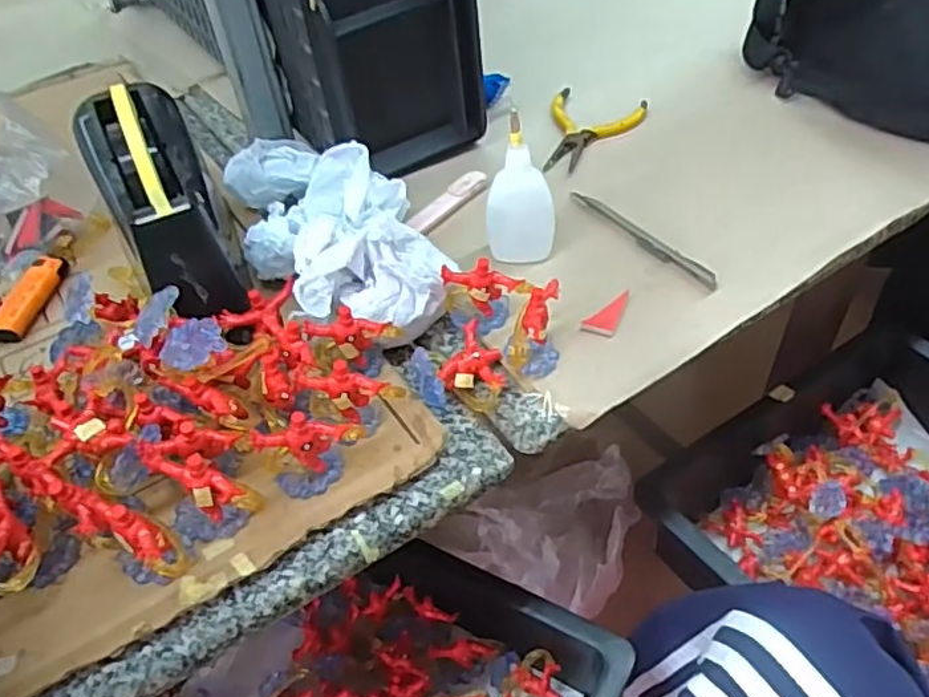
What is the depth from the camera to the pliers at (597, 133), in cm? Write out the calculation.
Opposite edges: (550, 116), (647, 116)
Real size parallel to the image plane ≈ 7.9 cm
Size in the image = 647 - 550 = 97 px
Focal length ≈ 740 px
Distance from the camera = focal length · real size / size in the image = 740 · 7.9 / 97 = 60.3 cm
